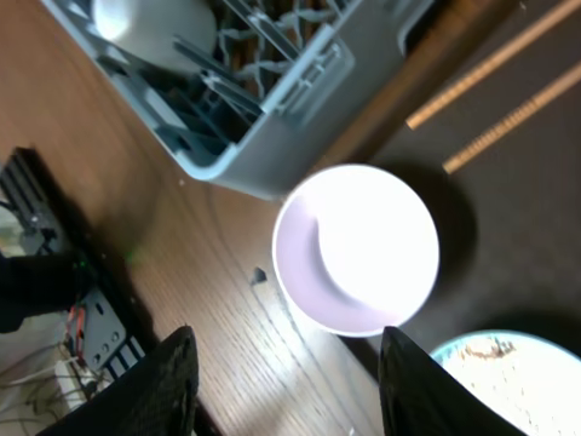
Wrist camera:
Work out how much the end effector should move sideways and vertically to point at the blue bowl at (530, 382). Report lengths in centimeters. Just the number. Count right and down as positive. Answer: (+16, +14)
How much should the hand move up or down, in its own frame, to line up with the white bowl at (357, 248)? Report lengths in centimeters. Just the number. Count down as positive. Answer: +9
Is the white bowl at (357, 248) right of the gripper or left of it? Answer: right
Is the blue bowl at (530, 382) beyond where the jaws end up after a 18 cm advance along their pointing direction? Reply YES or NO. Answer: NO
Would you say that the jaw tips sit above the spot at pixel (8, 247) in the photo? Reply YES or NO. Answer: NO
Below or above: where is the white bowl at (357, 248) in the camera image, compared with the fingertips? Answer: above
